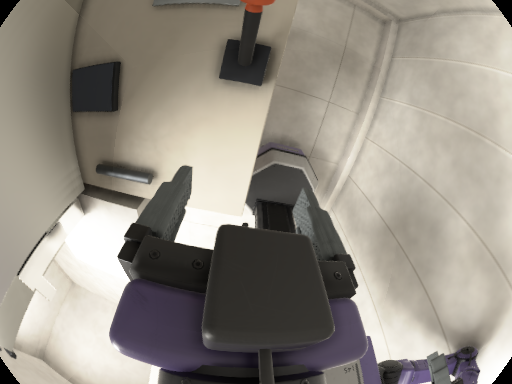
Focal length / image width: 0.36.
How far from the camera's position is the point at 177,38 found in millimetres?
188

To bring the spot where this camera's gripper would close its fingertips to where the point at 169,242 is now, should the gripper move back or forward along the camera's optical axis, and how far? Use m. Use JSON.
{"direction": "back", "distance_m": 0.090}

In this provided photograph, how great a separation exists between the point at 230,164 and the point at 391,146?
941mm

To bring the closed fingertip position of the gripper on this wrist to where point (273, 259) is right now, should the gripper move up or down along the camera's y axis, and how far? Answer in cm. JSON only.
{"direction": "down", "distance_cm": 2.0}

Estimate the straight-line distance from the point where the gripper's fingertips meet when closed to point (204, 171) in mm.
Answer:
181

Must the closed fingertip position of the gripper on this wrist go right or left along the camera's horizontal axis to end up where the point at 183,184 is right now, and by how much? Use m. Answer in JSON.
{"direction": "left", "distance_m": 0.042}

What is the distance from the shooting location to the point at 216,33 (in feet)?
0.62

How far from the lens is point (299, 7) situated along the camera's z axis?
66.1 centimetres

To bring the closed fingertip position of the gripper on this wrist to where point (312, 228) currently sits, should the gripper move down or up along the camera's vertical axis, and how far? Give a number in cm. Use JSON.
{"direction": "down", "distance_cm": 2.6}

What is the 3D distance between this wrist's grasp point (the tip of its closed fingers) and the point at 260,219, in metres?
0.83

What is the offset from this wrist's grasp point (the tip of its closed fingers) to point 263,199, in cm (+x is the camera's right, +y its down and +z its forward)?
(5.4, 4.6, 94.6)

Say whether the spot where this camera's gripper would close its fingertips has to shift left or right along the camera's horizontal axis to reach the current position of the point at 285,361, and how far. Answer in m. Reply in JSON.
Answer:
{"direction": "right", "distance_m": 0.018}

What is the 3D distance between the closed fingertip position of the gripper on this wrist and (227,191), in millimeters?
187

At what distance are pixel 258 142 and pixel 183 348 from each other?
282mm

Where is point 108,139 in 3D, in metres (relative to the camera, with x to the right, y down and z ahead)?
(-0.290, -0.103, 0.268)

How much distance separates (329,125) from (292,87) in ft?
1.15

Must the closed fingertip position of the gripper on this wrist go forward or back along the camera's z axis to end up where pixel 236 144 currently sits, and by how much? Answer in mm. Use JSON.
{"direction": "forward", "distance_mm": 131}

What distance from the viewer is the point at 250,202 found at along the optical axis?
3.658 ft

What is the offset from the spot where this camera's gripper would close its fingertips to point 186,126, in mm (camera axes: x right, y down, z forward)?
(-104, -104, 111)

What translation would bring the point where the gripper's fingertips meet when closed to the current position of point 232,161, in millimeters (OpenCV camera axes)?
(-31, -50, 148)
